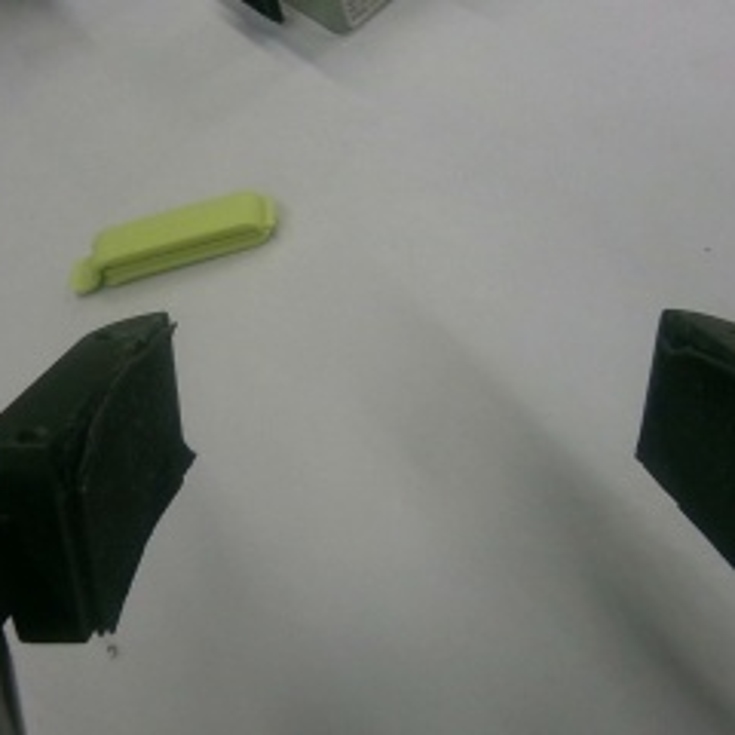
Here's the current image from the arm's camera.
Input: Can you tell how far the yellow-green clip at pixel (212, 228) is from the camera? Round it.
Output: Around 18cm
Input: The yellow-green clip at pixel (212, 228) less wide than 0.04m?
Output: Yes
